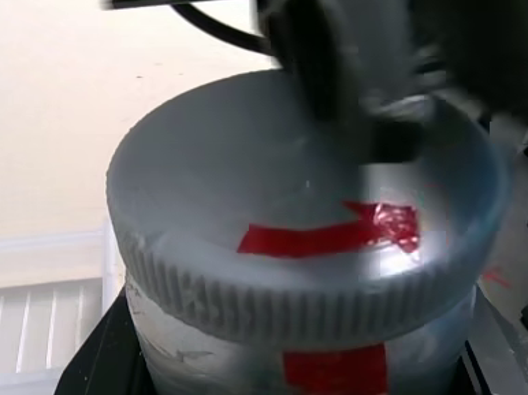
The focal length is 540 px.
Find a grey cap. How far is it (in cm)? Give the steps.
Location: (263, 238)
Endpoints: (108, 180), (490, 247)
Apparent size = sqrt((490 - 108)^2 + (247 - 180)^2) = 388 px
True size ≈ 5.6 cm
Depth = focal length * true size / apparent size = 540 * 5.6 / 388 = 7.8 cm
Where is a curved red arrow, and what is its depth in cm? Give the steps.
Location: (383, 224)
Endpoints: (245, 233), (418, 224)
Apparent size = sqrt((418 - 245)^2 + (233 - 224)^2) = 173 px
True size ≈ 2.3 cm
Depth = focal length * true size / apparent size = 540 * 2.3 / 173 = 7.2 cm
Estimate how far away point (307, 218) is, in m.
0.075
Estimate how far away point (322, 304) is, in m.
0.068
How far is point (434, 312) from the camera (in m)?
0.074
